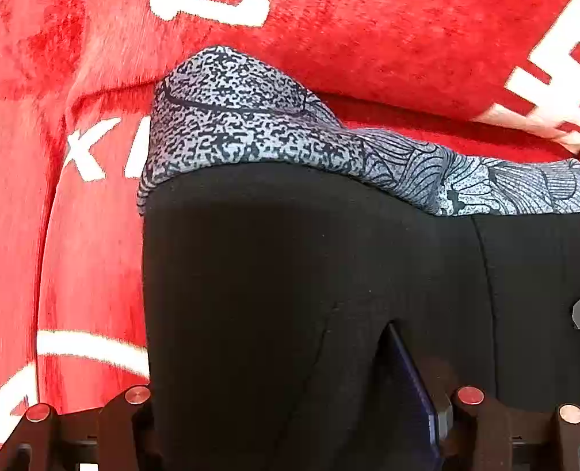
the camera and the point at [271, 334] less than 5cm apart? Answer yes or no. no
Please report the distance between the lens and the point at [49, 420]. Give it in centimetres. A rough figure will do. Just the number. 7
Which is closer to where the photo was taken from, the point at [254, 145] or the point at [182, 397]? point at [182, 397]
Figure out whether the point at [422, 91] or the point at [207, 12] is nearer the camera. point at [207, 12]
